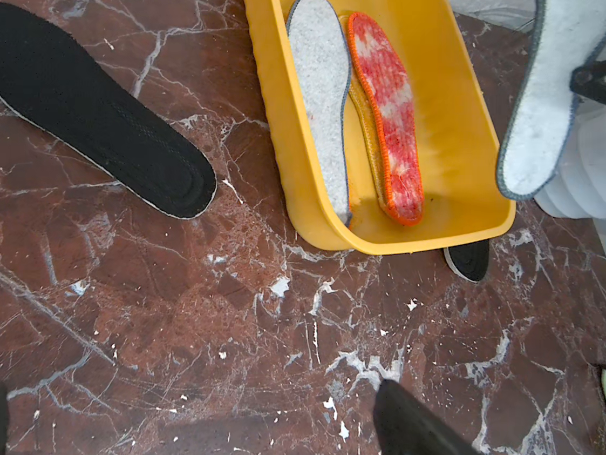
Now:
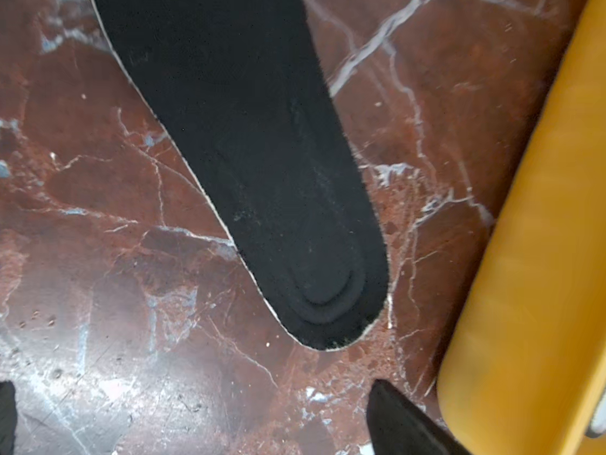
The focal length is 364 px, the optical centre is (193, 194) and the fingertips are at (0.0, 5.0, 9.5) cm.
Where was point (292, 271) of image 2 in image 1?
[155, 182]
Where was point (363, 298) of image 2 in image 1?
[206, 184]
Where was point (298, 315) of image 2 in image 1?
[172, 205]
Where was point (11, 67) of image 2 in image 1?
out of view
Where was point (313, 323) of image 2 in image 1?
[183, 207]
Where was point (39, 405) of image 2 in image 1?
[36, 310]
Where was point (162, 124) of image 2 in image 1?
[53, 134]
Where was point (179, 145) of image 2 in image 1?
[66, 140]
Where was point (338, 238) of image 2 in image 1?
[172, 158]
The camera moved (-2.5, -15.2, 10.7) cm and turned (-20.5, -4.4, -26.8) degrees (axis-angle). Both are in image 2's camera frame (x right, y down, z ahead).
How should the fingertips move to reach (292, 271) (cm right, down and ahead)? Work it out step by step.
Same point in image 1: (155, 182)
Lens distortion: small
Corrected for the turn = (155, 182) rotated by (20.5, 4.4, 26.8) degrees = (222, 38)
Disparity in y = 38 - 271 = -233 px
Pixels from centre = 38 - 194 = -156 px
Depth = (focal length * move down - pixels from centre * move ahead) / disparity = (364 * (-15.2) - (-156) * 10.7) / (-233) = (-5532.8 - (-1669.2)) / (-233) = -3863.6 / (-233) = 16.6 cm
Right of the camera ≈ 4.5 cm
Down from the camera ≈ 3.3 cm
From the fingertips = (right, down, depth) - fingertips = (4.5, 3.3, 16.6) - (0.0, 5.0, 9.5) = (4.5, -1.7, 7.1) cm
Would the fingertips close on that exact spot? no
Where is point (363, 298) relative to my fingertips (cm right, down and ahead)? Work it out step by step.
Same point in image 1: (206, 184)
Lens distortion: small
Corrected for the turn = (206, 184) rotated by (20.5, 4.4, 26.8) degrees = (271, 66)
Disparity in y = 66 - 298 = -232 px
Pixels from centre = 66 - 194 = -128 px
Depth = (focal length * move down - pixels from centre * move ahead) / disparity = (364 * (-15.2) - (-128) * 10.7) / (-232) = (-5532.8 - (-1369.6)) / (-232) = -4163.2 / (-232) = 17.9 cm
Right of the camera ≈ 8.4 cm
Down from the camera ≈ 4.8 cm
From the fingertips = (right, down, depth) - fingertips = (8.4, 4.8, 17.9) - (0.0, 5.0, 9.5) = (8.4, -0.2, 8.4) cm
Would the fingertips close on that exact spot? no
